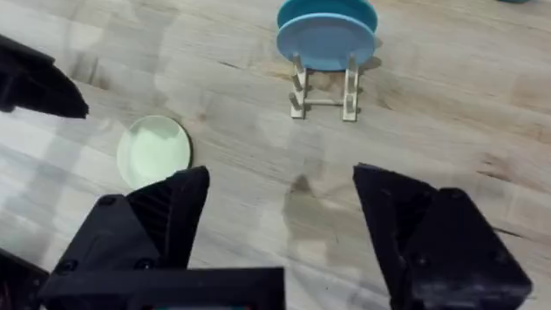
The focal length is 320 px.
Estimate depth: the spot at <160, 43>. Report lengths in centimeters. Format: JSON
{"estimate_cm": 48.3}

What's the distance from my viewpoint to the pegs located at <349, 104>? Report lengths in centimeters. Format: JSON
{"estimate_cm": 40.3}

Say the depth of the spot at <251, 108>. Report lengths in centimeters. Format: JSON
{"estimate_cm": 44.6}

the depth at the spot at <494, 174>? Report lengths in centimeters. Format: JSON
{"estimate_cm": 37.8}

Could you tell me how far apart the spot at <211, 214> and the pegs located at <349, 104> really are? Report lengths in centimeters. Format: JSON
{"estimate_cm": 23.8}

